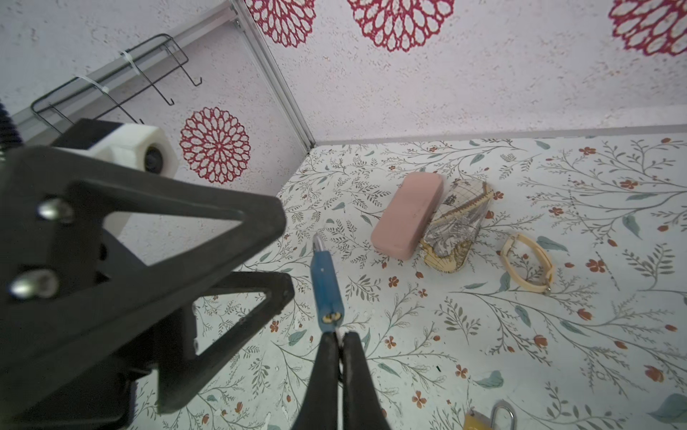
The padlock at column 326, row 294 and the key at column 341, row 353 sit about 20mm from each other.
From the viewpoint, point column 271, row 416 is farther than the padlock at column 326, row 294 by approximately 216mm.
The estimated depth of the key at column 341, row 353 from the camera is 85mm.
